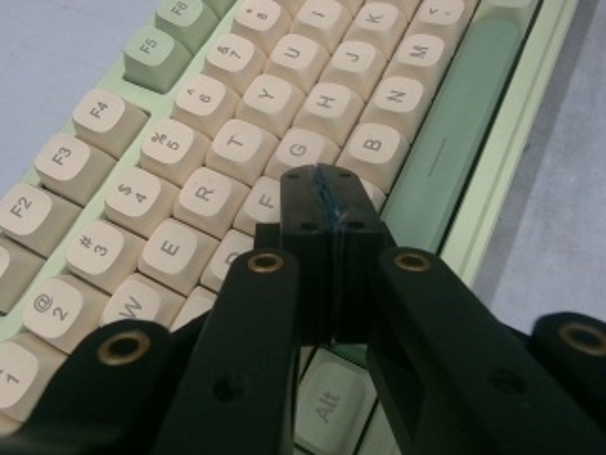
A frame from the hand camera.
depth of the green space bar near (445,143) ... 12 cm.
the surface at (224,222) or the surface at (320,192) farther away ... The surface at (224,222).
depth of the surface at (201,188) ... 12 cm.
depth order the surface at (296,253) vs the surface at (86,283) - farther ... The surface at (86,283).
